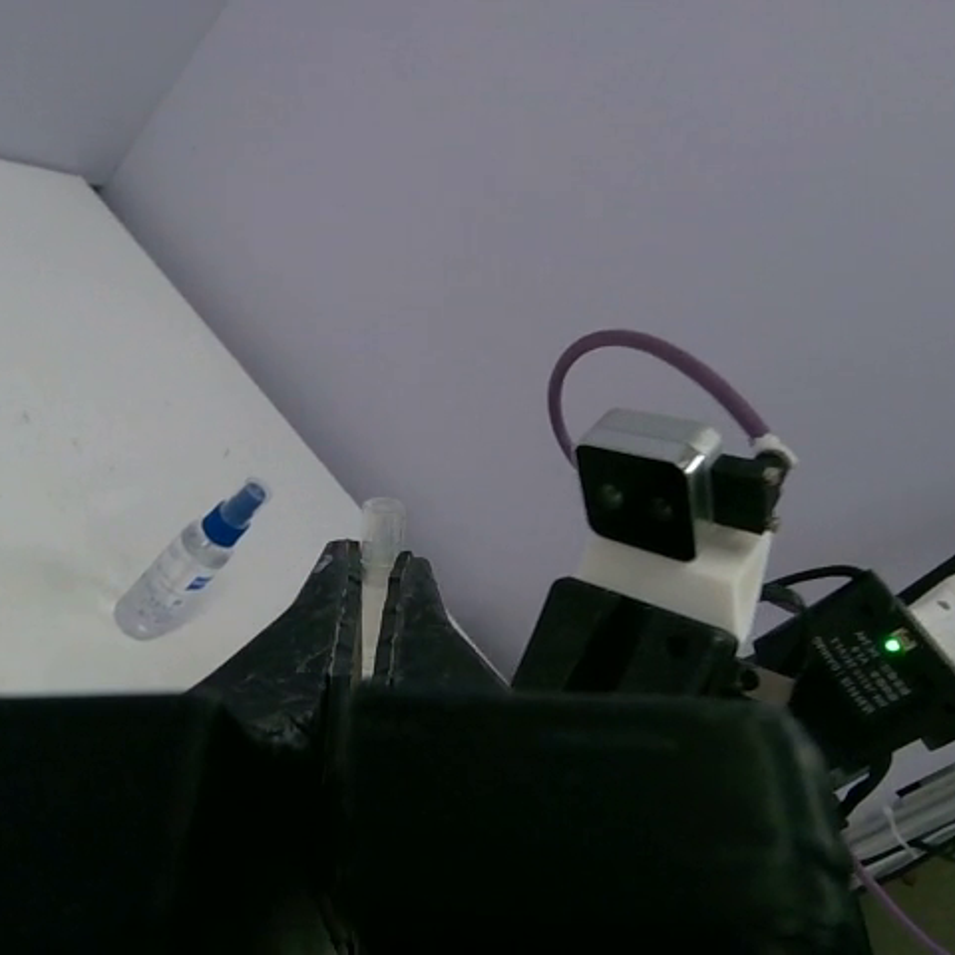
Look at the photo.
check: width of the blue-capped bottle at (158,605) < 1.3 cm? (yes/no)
no
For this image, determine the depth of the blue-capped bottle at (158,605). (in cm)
45.9
